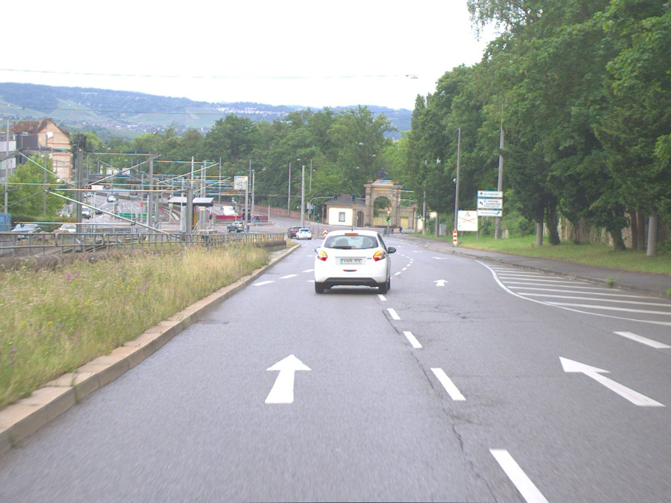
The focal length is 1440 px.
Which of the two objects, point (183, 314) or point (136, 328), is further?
point (183, 314)

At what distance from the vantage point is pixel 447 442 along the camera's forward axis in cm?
1003

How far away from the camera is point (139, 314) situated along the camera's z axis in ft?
57.2

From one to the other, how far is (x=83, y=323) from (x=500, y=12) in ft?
185

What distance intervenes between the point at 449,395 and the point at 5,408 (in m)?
4.27

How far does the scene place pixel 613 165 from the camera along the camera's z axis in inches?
2343

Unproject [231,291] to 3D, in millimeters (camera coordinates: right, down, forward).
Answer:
(-2095, 812, 28995)

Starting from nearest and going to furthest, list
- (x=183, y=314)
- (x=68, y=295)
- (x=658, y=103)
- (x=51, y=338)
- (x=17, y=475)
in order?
1. (x=17, y=475)
2. (x=51, y=338)
3. (x=68, y=295)
4. (x=183, y=314)
5. (x=658, y=103)

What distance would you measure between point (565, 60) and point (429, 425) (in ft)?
171

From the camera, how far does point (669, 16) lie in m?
39.9

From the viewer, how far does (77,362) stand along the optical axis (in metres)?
13.2

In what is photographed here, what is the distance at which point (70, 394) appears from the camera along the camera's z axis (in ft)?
37.2

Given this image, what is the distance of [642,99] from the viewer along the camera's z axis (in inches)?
1935

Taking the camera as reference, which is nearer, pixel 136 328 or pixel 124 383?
pixel 124 383

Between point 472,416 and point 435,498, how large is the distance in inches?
134

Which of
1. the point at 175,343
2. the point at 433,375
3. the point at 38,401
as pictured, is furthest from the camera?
the point at 175,343

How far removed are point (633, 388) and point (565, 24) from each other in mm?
50361

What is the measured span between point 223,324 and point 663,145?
2922 cm

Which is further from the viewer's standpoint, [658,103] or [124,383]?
[658,103]

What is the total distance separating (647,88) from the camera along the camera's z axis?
135ft

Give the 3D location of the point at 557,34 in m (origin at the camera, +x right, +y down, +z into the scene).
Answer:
(10.40, -10.10, 66.96)

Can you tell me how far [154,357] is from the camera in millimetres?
16487

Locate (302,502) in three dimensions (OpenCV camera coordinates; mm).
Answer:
(-179, 1359, 7836)
